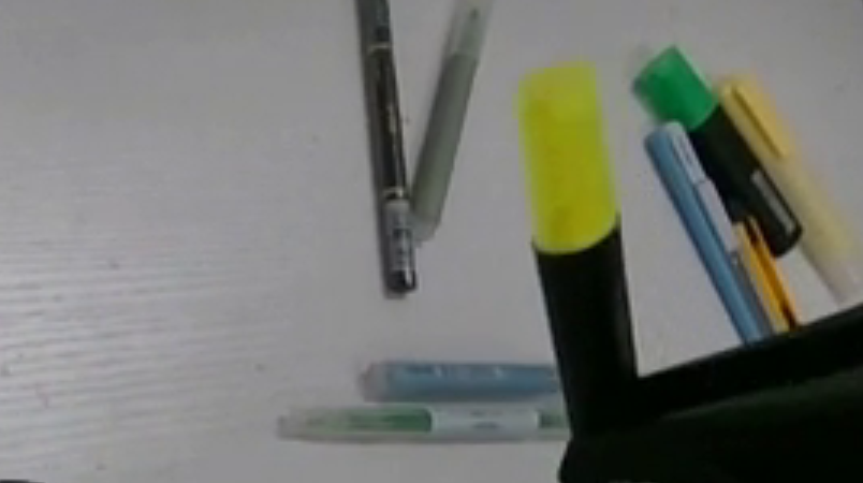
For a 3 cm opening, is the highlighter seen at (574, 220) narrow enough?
yes
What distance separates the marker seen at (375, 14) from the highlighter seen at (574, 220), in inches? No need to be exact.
9
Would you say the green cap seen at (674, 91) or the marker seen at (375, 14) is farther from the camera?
green cap
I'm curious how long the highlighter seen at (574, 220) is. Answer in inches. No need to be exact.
3
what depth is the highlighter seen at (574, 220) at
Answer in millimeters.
254
